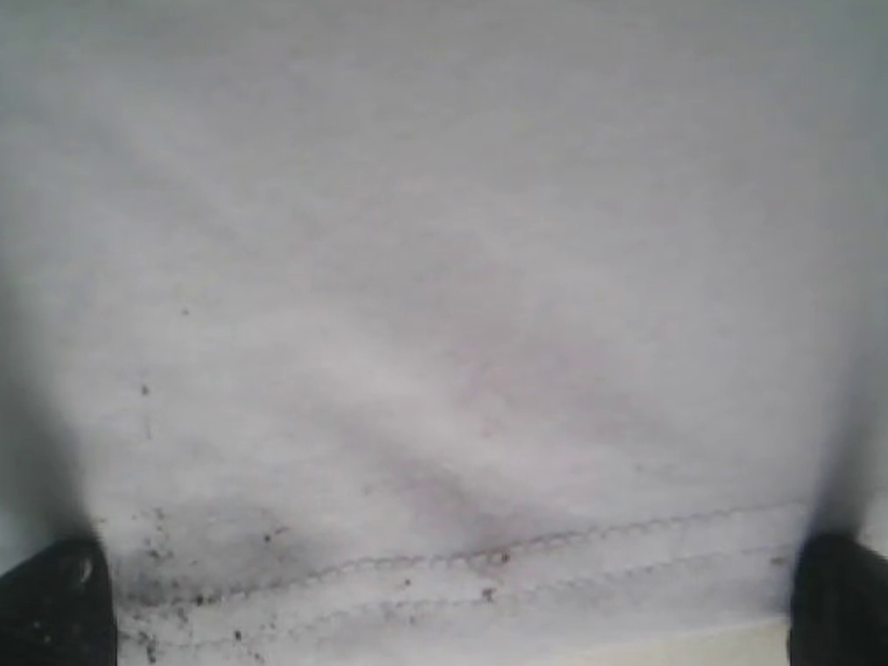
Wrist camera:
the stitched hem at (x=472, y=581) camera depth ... 4.7 inches
